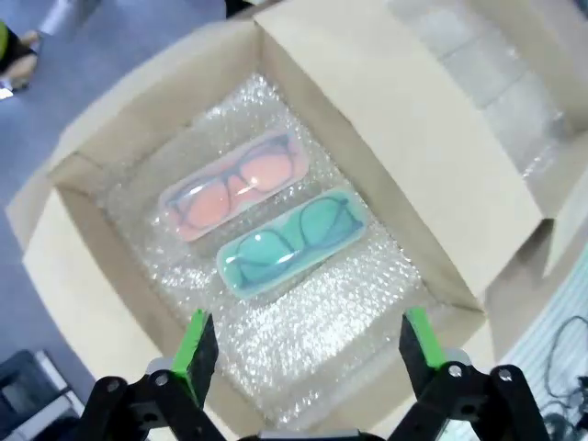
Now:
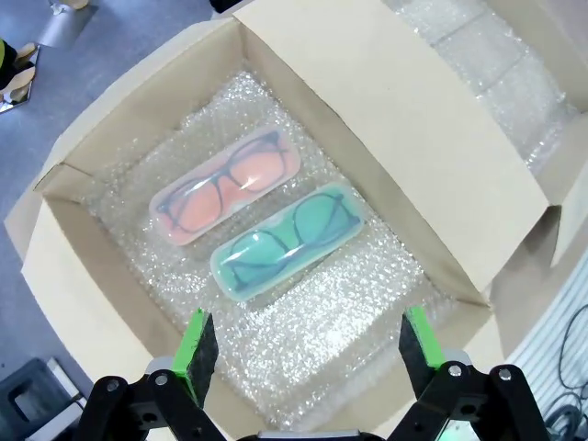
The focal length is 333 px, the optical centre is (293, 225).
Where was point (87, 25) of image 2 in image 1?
[91, 16]
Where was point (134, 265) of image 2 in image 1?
[140, 258]
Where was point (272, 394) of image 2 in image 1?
[270, 391]
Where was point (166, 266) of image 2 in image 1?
[172, 262]
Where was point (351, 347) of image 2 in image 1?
[348, 347]
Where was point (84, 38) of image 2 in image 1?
[87, 30]
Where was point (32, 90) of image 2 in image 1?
[33, 79]
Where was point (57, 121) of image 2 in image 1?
[56, 112]
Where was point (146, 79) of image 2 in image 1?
[164, 76]
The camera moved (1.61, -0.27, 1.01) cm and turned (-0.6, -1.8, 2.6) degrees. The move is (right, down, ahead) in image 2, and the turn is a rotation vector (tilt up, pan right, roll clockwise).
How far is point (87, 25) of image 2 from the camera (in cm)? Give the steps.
Match in image 1: (91, 16)
Lens distortion: too large to triangulate
Depth by eye ≈ 118.5 cm
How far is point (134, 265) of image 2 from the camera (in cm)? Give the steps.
Match in image 1: (140, 258)
Lens distortion: too large to triangulate
Depth by eye ≈ 31.9 cm
